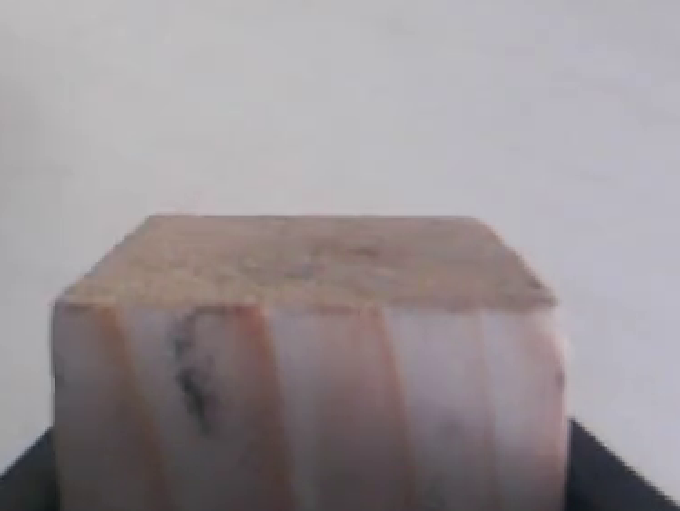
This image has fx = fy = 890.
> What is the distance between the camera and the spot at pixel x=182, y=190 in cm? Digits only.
20.3
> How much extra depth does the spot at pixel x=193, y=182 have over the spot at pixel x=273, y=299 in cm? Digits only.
12.3
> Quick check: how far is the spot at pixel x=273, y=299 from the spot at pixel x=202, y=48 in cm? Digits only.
13.3
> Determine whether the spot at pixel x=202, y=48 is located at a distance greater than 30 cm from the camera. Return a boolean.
false
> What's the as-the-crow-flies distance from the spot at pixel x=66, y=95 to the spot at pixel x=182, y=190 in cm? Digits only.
3.3
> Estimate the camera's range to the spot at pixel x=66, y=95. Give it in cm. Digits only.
19.7
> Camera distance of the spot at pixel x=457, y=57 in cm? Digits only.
21.0
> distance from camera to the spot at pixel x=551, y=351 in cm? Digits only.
8.2
